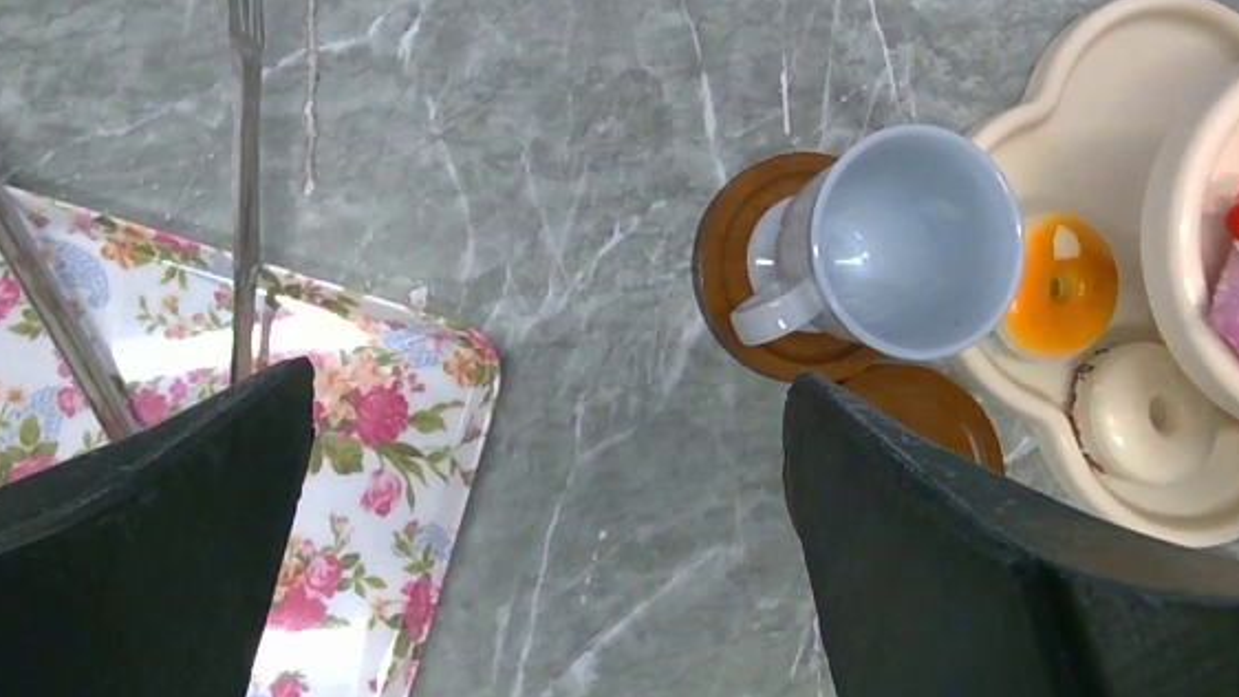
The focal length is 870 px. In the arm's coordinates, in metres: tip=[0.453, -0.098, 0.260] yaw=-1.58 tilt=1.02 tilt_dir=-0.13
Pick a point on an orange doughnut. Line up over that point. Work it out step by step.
Orange doughnut: pixel (1065, 301)
Where the gripper would land: (465, 391)
Offset right in the picture ≈ 0.275 m
Offset up in the picture ≈ 0.045 m
Picture right, in the arm's axes = (cos(yaw), sin(yaw)) = (cos(-1.58), sin(-1.58)) = (-0.009, -1.000)
Picture up, in the arm's axes = (-sin(yaw), cos(yaw)) = (1.000, -0.009)
Move = offset right × picture right + offset up × picture up = 0.275 × (-0.009, -1.000) + 0.045 × (1.000, -0.009) = (0.043, -0.275) m
Goal = tip + move = (0.453, -0.098) + (0.043, -0.275) = (0.496, -0.373) m
Length of the move = √(0.043² + (-0.275)²) = 0.278 m
Lined up before the move (within 0.02 m)? 0.278 ≥ 0.02, so no
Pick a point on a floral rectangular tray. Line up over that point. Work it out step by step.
Floral rectangular tray: pixel (404, 378)
Where the gripper would land: (465, 391)
Offset right in the picture ≈ -0.026 m
Offset up in the picture ≈ 0.006 m
Picture right, in the arm's axes = (cos(yaw), sin(yaw)) = (cos(-1.58), sin(-1.58)) = (-0.009, -1.000)
Picture up, in the arm's axes = (-sin(yaw), cos(yaw)) = (1.000, -0.009)
Move = offset right × picture right + offset up × picture up = -0.026 × (-0.009, -1.000) + 0.006 × (1.000, -0.009) = (0.006, 0.026) m
Goal = tip + move = (0.453, -0.098) + (0.006, 0.026) = (0.459, -0.072) m
Length of the move = √(0.006² + 0.026²) = 0.027 m
Lined up before the move (within 0.02 m)? 0.027 ≥ 0.02, so no
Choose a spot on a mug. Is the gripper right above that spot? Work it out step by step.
Mug: pixel (900, 245)
Where the gripper would land: (465, 391)
Offset right in the picture ≈ 0.182 m
Offset up in the picture ≈ 0.064 m
Picture right, in the arm's axes = (cos(yaw), sin(yaw)) = (cos(-1.58), sin(-1.58)) = (-0.009, -1.000)
Picture up, in the arm's axes = (-sin(yaw), cos(yaw)) = (1.000, -0.009)
Move = offset right × picture right + offset up × picture up = 0.182 × (-0.009, -1.000) + 0.064 × (1.000, -0.009) = (0.062, -0.183) m
Goal = tip + move = (0.453, -0.098) + (0.062, -0.183) = (0.515, -0.281) m
Length of the move = √(0.062² + (-0.183)²) = 0.193 m
Lined up (within 0.02 m)? 0.193 ≥ 0.02, so no
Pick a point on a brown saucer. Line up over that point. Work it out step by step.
Brown saucer: pixel (920, 398)
Where the gripper would land: (465, 391)
Offset right in the picture ≈ 0.214 m
Offset up in the picture ≈ -0.001 m
Picture right, in the arm's axes = (cos(yaw), sin(yaw)) = (cos(-1.58), sin(-1.58)) = (-0.009, -1.000)
Picture up, in the arm's axes = (-sin(yaw), cos(yaw)) = (1.000, -0.009)
Move = offset right × picture right + offset up × picture up = 0.214 × (-0.009, -1.000) + (-0.001) × (1.000, -0.009) = (-0.003, -0.214) m
Goal = tip + move = (0.453, -0.098) + (-0.003, -0.214) = (0.450, -0.312) m
Length of the move = √((-0.003)² + (-0.214)²) = 0.214 m
Lined up before the move (within 0.02 m)? 0.214 ≥ 0.02, so no
